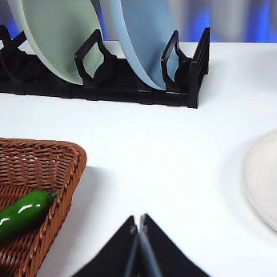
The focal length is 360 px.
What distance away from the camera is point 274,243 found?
1.200ft

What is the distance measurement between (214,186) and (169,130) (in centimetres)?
12.6

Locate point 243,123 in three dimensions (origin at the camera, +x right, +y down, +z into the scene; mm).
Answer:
(153, -21, 526)

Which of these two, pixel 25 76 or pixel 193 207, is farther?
pixel 25 76

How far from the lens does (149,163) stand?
0.482 meters

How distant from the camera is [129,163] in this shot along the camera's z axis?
0.486 m

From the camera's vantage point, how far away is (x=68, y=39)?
0.633m

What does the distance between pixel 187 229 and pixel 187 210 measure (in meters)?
0.026

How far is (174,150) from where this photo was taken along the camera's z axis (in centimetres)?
49.8

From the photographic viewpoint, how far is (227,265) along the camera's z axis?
35.3cm

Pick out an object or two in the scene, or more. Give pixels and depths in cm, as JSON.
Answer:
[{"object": "black plate rack", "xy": [86, 77], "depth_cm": 60.3}, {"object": "blue plate", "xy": [145, 21], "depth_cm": 59.1}, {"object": "pale green plate", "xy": [57, 21], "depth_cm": 61.5}]

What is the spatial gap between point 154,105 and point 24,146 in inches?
9.24

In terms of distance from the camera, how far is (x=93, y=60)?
0.662m

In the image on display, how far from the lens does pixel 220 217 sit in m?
0.400

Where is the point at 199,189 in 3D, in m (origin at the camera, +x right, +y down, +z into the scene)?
(0.075, 0.062, 0.437)

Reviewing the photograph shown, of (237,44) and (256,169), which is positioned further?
(237,44)

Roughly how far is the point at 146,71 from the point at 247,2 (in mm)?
273
